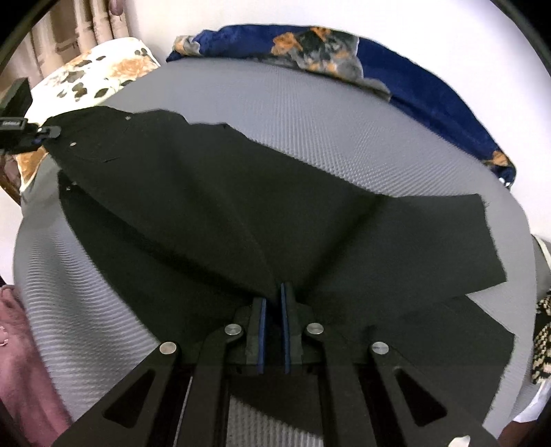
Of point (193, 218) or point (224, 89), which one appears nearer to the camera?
point (193, 218)

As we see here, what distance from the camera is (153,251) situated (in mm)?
166

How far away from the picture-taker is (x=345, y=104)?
30.8 centimetres

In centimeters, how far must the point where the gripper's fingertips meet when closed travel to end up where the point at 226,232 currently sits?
6.7

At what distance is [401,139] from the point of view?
27.2cm

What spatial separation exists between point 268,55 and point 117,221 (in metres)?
0.483

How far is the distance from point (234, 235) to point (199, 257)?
0.108ft

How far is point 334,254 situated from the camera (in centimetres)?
17.0

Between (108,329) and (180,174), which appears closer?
(108,329)

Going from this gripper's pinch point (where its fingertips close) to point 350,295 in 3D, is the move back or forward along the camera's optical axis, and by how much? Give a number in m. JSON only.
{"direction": "forward", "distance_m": 0.024}

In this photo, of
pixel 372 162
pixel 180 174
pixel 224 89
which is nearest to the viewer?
pixel 180 174

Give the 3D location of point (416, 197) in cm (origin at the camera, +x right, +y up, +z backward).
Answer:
(17.7, 4.4, -21.8)

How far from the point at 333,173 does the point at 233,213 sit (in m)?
0.123

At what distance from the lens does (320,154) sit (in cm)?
23.9

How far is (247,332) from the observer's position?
8.1cm

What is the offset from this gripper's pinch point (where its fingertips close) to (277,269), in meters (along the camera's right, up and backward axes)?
(0.001, 0.009, -0.029)

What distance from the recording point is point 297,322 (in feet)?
0.290

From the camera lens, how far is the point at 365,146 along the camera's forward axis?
25.3 centimetres

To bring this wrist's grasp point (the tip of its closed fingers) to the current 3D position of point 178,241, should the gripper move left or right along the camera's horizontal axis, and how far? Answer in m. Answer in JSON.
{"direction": "left", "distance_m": 0.081}

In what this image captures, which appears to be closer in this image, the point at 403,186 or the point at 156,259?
the point at 156,259

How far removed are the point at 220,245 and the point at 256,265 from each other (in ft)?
0.111

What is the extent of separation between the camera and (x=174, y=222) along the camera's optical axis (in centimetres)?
17.3

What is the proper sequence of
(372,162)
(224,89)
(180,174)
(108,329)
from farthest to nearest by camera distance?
(224,89) → (372,162) → (180,174) → (108,329)

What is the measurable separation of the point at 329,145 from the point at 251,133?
0.102 m

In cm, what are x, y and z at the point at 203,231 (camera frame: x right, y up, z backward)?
(-5.9, 0.1, -16.9)

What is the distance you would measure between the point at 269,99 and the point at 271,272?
290 millimetres

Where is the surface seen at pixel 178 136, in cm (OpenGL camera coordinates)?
(-12.6, 12.7, -23.8)
